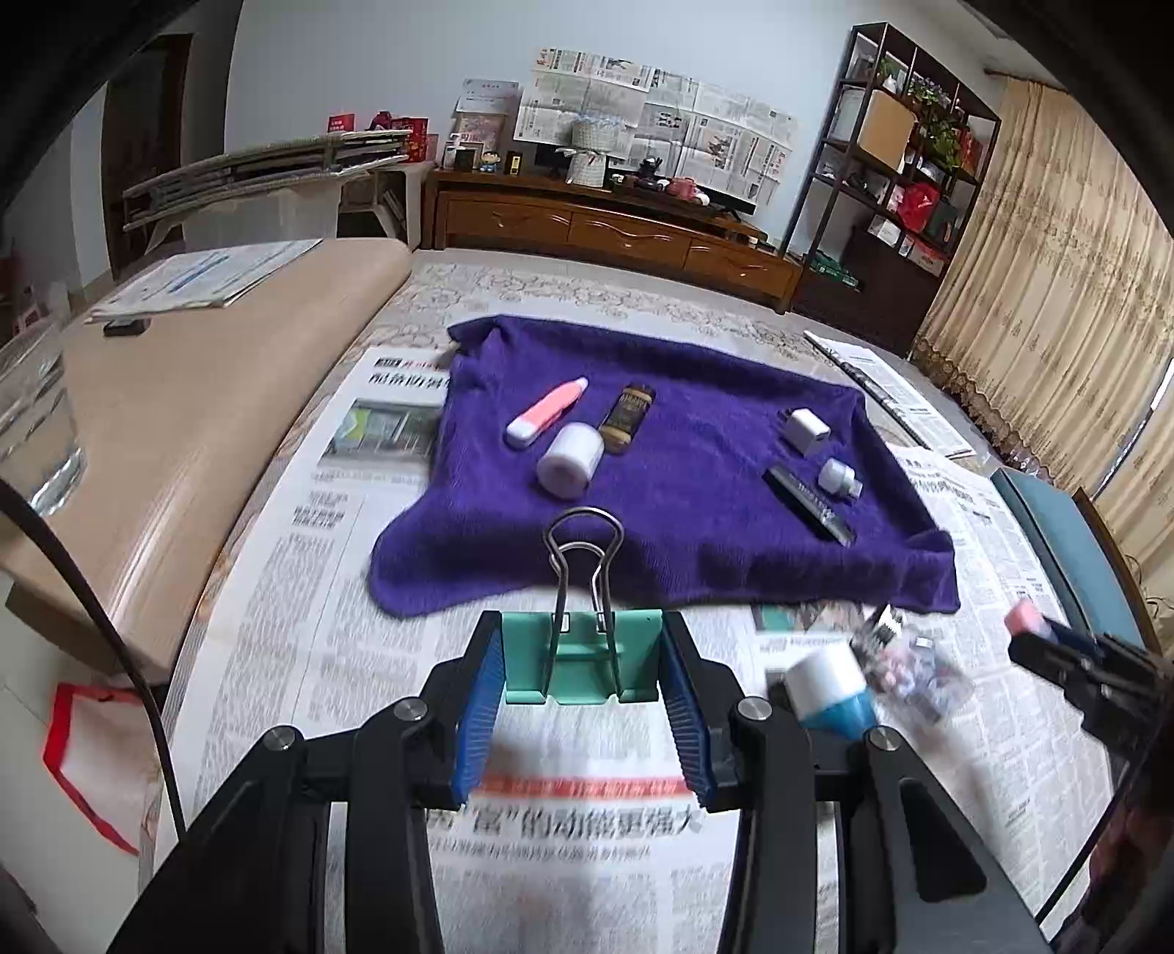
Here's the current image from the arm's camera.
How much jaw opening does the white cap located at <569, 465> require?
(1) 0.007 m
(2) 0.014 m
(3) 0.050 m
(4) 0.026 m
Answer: (4)
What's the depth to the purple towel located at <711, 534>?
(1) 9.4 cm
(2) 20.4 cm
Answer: (2)
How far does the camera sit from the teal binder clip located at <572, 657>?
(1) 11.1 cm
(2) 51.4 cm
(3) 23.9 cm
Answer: (1)
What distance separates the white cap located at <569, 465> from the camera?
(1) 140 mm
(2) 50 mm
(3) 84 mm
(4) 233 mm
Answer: (4)
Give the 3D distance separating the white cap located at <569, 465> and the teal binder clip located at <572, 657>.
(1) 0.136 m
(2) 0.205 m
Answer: (1)
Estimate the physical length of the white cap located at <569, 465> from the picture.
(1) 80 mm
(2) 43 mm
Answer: (2)
